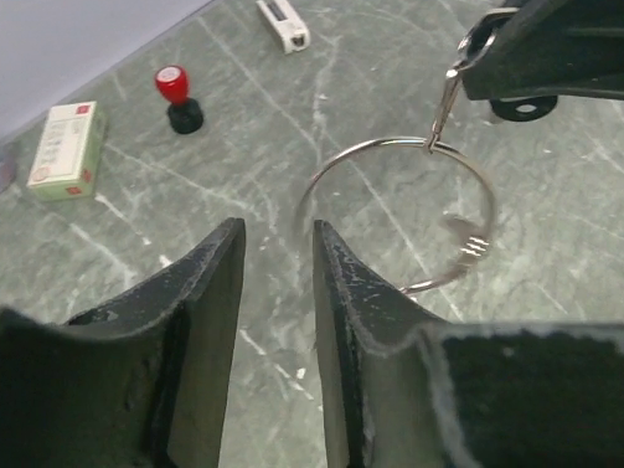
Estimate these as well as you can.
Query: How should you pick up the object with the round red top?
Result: Grip it gently by its red knob.
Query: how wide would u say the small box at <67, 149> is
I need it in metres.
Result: about 0.064 metres
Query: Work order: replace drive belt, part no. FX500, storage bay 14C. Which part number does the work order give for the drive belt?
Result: The work order gives part number FX500 for the drive belt.
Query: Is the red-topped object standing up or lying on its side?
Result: Standing upright.
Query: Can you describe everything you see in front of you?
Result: My dark gripper fingers reach in over a grey-green surface with pale, marble-like veins. A thin metal ring with a coiled part hangs from a dark object at the upper right. Farther back are a pale box with green and red markings, a black object with a red knob, and a small white item.
